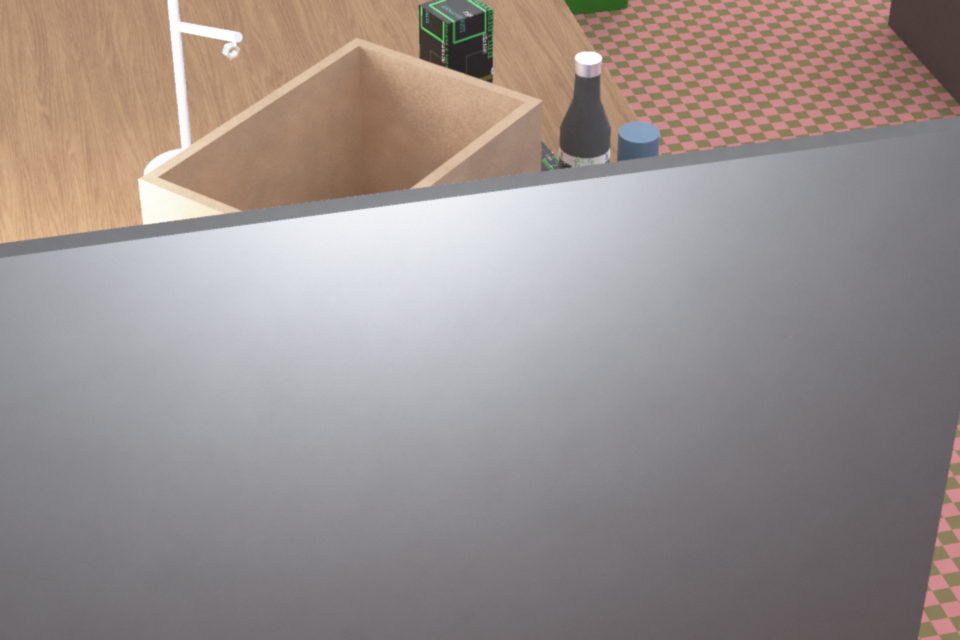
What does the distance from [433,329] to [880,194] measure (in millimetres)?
390

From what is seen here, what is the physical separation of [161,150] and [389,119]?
1.186ft

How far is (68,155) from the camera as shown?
2578 mm

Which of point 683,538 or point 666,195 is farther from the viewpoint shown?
point 683,538

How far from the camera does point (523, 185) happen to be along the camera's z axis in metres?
1.59

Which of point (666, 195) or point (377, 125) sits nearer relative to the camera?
point (666, 195)

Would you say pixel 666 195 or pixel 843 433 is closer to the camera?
pixel 666 195

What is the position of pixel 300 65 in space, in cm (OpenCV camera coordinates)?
(-24.6, -34.9, 277.2)

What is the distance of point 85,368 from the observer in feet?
5.20

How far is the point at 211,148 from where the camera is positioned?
86.03 inches

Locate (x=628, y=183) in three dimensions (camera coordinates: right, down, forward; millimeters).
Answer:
(119, -109, 1613)

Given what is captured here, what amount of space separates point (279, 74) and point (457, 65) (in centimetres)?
35.4

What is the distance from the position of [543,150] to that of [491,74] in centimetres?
13.2

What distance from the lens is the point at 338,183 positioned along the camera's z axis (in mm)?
2422

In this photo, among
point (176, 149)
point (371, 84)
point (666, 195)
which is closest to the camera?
point (666, 195)

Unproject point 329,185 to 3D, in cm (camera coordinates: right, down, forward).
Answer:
(-17.9, -16.0, 240.7)

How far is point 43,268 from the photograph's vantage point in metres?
1.52

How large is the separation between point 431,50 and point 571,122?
255mm

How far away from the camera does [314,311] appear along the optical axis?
5.275ft

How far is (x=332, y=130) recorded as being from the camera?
7.784ft

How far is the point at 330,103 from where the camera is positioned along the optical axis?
7.709ft

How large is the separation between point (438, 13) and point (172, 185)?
512 mm

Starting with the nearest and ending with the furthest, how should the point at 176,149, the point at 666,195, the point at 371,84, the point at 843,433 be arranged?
the point at 666,195, the point at 843,433, the point at 371,84, the point at 176,149
